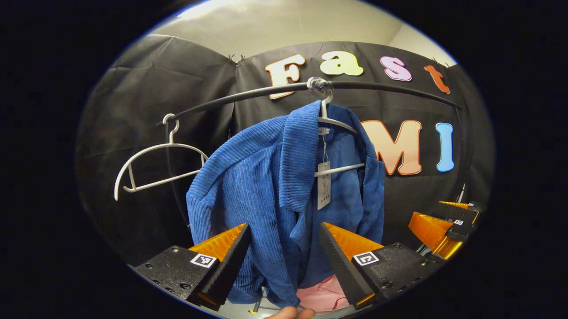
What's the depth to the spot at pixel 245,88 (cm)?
75.8 cm from the camera.
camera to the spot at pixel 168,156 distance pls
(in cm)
Somewhere near 27.3 cm.
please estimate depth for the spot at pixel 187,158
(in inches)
Estimated at 21.2 in.
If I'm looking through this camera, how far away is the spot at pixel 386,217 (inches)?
20.8 in or so.
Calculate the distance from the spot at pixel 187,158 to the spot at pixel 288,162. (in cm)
About 59.3 cm apart.
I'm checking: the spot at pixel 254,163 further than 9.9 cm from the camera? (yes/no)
Yes
